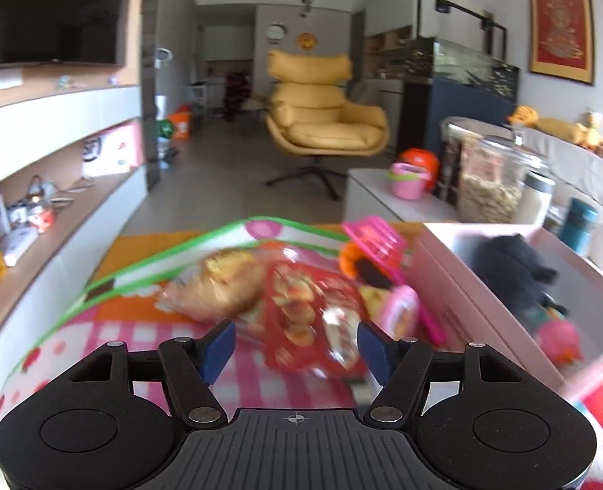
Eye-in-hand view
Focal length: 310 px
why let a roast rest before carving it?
Resting lets the juices settle back into the meat so fewer run out when you cut it.
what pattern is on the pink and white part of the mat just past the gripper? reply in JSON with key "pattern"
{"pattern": "checked"}
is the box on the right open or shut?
It's open at the top, with things visible inside.
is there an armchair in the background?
Yes, a yellowish one.
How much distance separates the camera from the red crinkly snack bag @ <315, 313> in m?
0.19 metres
